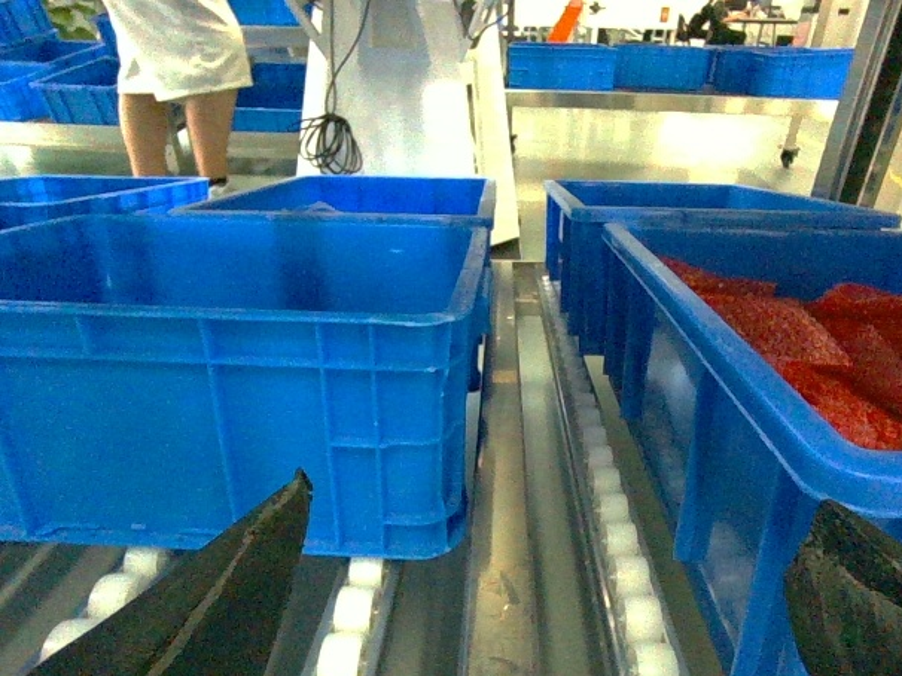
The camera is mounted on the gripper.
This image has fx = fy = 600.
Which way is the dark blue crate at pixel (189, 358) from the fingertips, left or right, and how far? 176 mm left
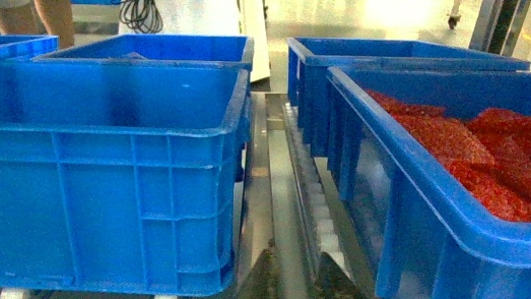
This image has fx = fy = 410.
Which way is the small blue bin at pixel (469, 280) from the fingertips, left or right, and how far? 112 mm right
